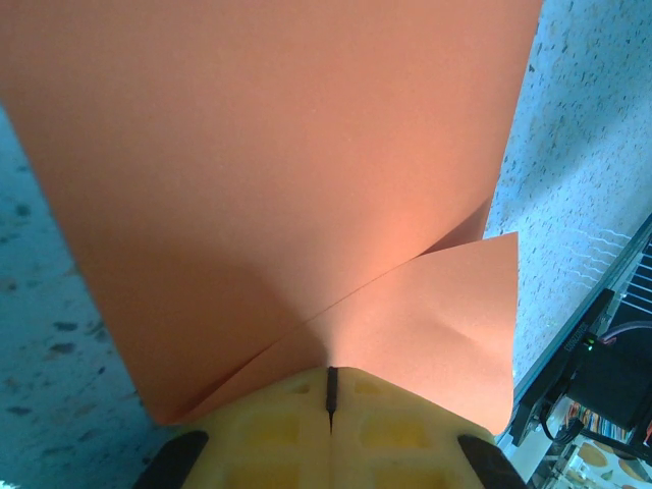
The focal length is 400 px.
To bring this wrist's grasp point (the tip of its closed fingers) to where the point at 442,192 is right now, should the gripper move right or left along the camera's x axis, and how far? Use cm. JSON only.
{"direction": "right", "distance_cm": 2.7}

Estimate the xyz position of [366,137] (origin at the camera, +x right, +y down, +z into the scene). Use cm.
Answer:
(0.7, -1.9, 7.1)

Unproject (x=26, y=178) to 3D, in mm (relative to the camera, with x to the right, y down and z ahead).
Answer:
(-30, -7, 40)

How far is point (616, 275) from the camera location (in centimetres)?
45.8

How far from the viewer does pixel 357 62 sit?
0.206ft

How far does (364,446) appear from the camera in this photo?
0.196 feet

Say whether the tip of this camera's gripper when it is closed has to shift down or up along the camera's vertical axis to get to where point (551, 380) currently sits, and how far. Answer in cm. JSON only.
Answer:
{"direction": "down", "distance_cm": 8.5}

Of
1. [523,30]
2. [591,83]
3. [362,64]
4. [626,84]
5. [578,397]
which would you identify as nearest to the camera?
[362,64]

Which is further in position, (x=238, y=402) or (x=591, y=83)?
(x=591, y=83)

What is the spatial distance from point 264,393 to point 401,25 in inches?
2.78

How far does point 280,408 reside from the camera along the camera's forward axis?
7.1 centimetres

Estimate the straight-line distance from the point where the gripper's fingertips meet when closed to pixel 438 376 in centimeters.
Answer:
4.5

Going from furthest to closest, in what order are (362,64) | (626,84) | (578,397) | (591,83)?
(578,397)
(626,84)
(591,83)
(362,64)

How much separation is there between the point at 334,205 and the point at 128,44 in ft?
0.133

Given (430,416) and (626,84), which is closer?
(430,416)

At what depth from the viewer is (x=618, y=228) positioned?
33.0cm

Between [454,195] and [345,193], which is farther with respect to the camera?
[454,195]

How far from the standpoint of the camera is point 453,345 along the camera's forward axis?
0.117 meters

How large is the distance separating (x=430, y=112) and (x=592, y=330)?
0.421 metres

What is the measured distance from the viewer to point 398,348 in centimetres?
10.9

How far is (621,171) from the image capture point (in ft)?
0.811

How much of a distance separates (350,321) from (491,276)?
0.044 m

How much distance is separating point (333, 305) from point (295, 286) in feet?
0.044

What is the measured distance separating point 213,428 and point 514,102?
105mm

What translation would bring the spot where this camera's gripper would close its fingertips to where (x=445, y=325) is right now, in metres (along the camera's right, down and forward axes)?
(0.033, -0.011, 0.020)

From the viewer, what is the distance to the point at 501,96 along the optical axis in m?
0.099

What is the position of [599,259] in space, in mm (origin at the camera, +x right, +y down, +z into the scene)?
(224, 13, 321)
